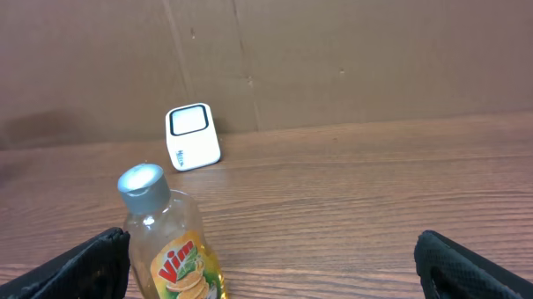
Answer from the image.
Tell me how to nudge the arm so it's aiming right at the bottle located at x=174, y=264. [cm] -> 7.9 cm left; 10.3 cm down.
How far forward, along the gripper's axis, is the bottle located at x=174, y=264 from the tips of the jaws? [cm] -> About 8.3 cm.
